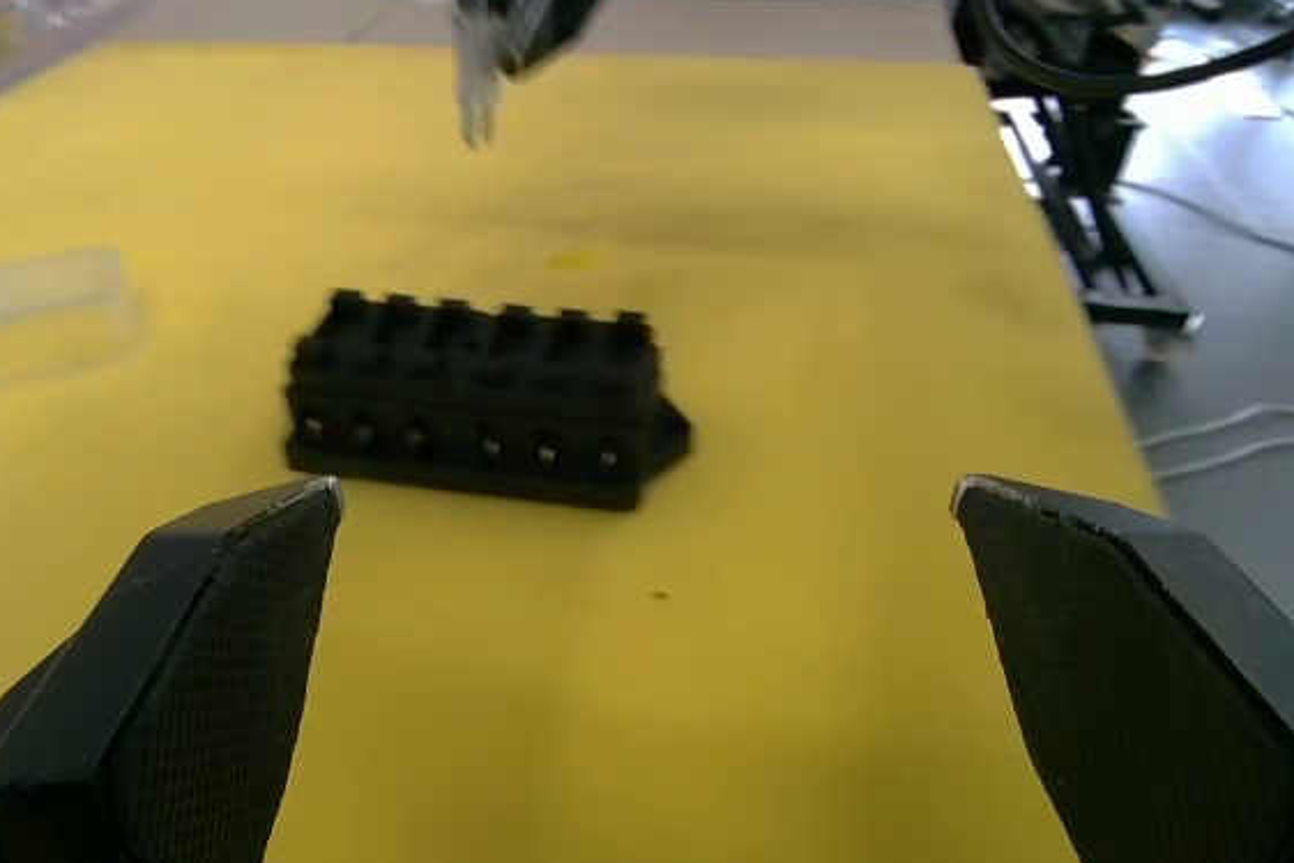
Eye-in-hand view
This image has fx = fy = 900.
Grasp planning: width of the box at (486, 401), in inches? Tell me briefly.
The true width of the box at (486, 401) is 1.8 inches.

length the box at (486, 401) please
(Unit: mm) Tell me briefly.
The estimate for the length of the box at (486, 401) is 98 millimetres.

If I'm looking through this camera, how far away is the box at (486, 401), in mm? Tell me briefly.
The camera sees the box at (486, 401) at a depth of 209 millimetres.

